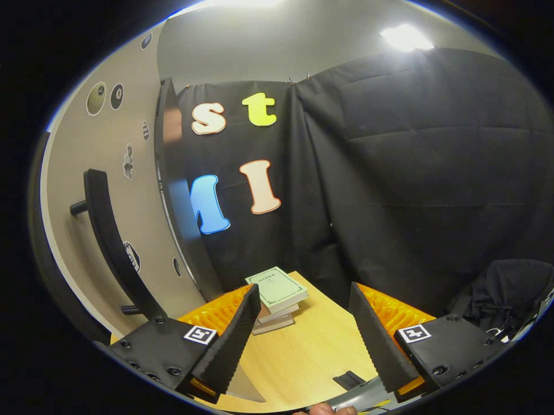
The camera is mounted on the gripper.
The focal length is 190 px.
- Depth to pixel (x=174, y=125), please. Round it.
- 18 inches
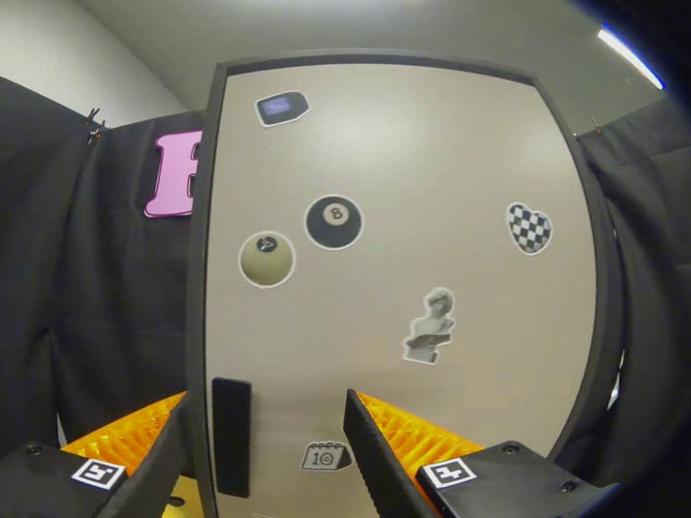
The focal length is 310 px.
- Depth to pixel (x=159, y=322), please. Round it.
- 28 inches
